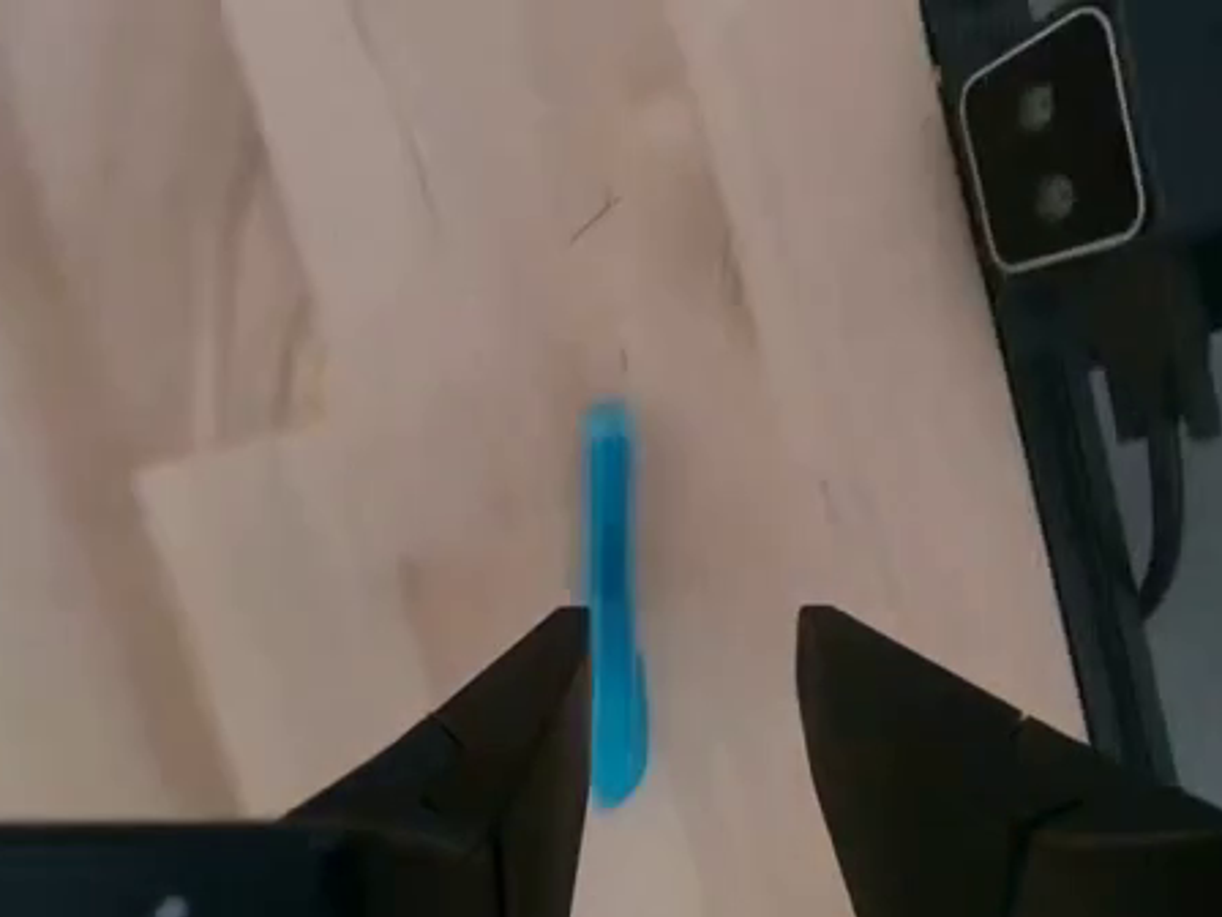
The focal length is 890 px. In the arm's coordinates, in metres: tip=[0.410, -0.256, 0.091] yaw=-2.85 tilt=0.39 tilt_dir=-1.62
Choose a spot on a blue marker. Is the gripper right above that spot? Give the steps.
Blue marker: pixel (612, 607)
Where the gripper would land: (615, 594)
Error right in the picture ≈ -0.001 m
Error up in the picture ≈ -0.003 m
Picture right, in the arm's axes = (cos(yaw), sin(yaw)) = (cos(-2.85), sin(-2.85)) = (-0.958, -0.287)
Picture up, in the arm's axes = (-sin(yaw), cos(yaw)) = (0.287, -0.958)
Move = error right × picture right + error up × picture up = -0.001 × (-0.958, -0.287) + (-0.003) × (0.287, -0.958) = (0.000, 0.003) m
Target = tip + move = (0.410, -0.256) + (0.000, 0.003) = (0.410, -0.253) m
Length of the move = √(0.000² + 0.003²) = 0.003 m
Lined up (within 0.02 m)? 0.003 < 0.02, so yes
